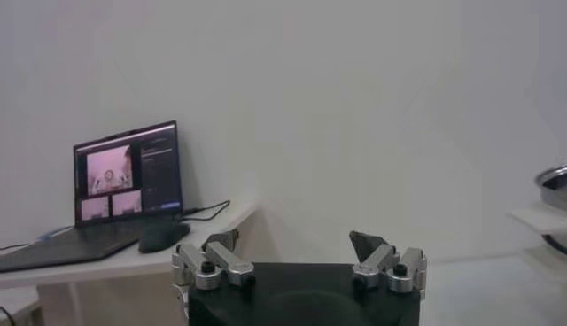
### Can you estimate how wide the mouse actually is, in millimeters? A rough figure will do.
44

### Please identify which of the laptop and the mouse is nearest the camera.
mouse

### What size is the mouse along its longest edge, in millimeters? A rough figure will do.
90

